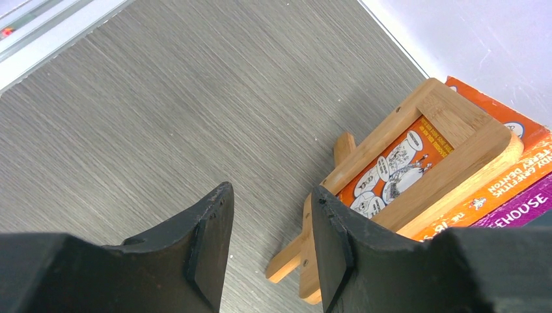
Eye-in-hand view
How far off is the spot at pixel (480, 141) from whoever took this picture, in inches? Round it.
That's 7 in.
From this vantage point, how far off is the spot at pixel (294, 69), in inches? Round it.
Somewhere near 15 in.
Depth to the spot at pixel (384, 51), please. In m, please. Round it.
It's roughly 0.45 m from the lens.
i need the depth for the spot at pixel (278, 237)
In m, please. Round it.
I'd say 0.35 m.
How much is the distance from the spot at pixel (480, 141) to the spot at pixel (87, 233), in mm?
Best guess: 353 mm.
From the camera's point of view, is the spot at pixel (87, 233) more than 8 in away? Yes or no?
Yes
